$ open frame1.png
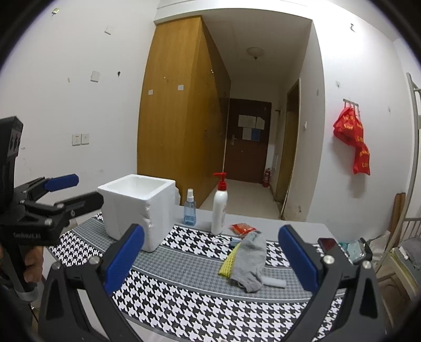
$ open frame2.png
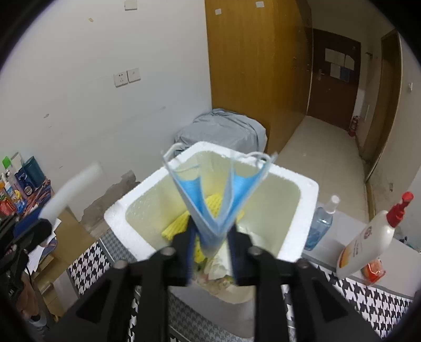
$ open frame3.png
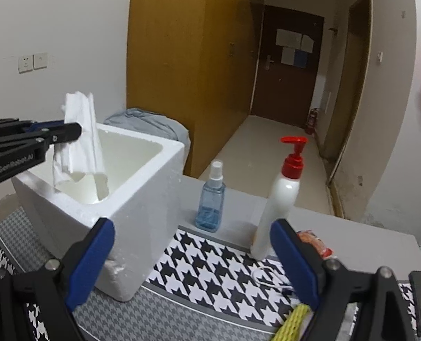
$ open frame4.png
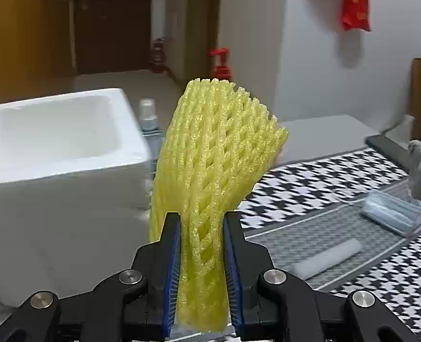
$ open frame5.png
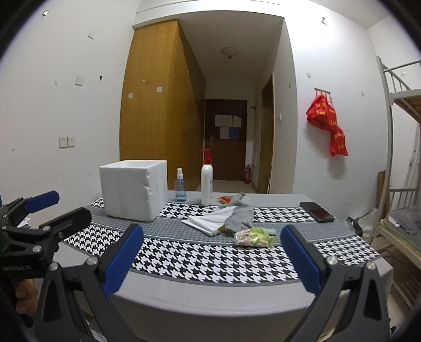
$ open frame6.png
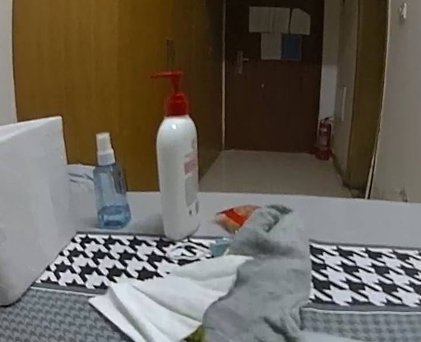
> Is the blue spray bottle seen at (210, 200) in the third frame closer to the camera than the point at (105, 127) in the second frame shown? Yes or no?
yes
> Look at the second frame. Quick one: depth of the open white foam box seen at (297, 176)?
approximately 0.17 metres
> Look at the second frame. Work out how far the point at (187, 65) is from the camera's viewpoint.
approximately 1.00 metres
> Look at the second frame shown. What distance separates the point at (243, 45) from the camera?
approximately 0.87 metres
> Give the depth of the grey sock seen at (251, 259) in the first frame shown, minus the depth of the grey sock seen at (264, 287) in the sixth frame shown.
0.08 metres
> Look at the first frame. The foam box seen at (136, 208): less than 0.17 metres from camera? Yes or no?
no
